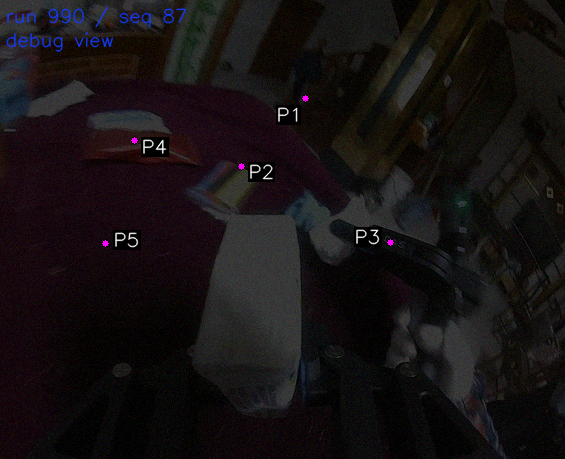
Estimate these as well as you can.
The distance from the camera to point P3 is 21.4 cm.
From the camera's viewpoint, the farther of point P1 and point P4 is point P1.
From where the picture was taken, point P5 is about 20.5 cm away.
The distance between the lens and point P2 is 40.2 cm.
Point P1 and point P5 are 352.0 cm apart.
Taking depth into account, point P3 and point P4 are 35.3 cm apart.
